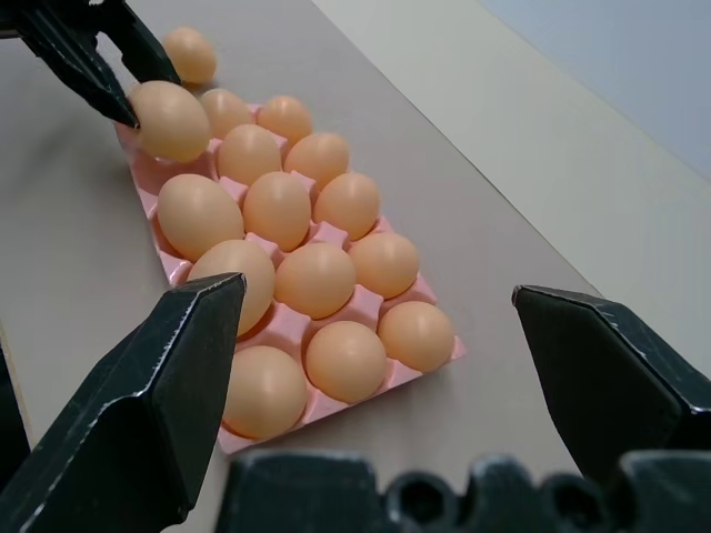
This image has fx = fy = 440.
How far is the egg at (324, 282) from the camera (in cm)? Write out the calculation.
Actual span ≈ 3.9 cm
Opposite edges: (282, 261), (350, 295)
Span in pixels = √((350 - 282)² + (295 - 261)²) = 76 px
Distance = focal length · actual span / span in pixels = 440 · 3.9 / 76 = 22.6 cm
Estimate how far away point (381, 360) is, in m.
0.209
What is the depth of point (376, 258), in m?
0.247
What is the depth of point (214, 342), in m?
0.079
